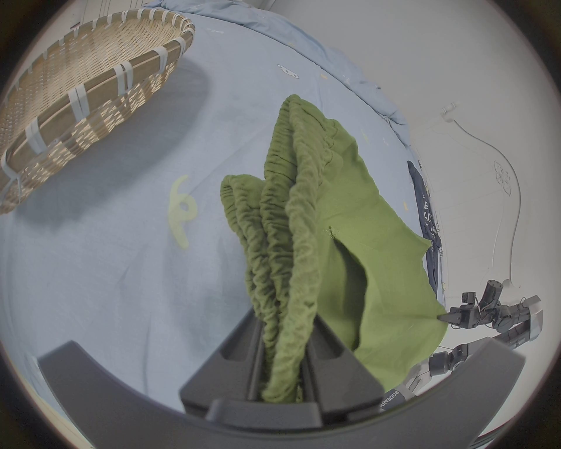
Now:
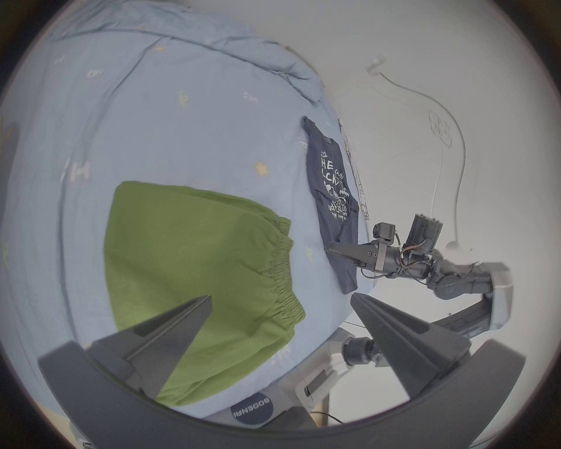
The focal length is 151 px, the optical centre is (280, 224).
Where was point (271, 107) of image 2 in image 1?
[394, 152]
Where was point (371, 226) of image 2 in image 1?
[443, 263]
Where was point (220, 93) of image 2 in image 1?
[374, 136]
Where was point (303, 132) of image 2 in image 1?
[410, 175]
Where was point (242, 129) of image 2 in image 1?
[392, 170]
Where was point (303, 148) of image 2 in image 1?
[413, 190]
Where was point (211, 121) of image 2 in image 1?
[381, 161]
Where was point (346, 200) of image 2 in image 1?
[434, 237]
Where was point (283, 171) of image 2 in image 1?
[411, 208]
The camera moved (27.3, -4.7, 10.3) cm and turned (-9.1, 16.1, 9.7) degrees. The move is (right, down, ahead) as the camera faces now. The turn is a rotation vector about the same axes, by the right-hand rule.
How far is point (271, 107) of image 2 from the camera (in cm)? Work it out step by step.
In image 1: (394, 152)
Lens distortion: too large to triangulate
Depth ≈ 40.2 cm
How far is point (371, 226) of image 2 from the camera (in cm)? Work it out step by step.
In image 1: (443, 263)
Lens distortion: too large to triangulate
Depth ≈ 74.9 cm
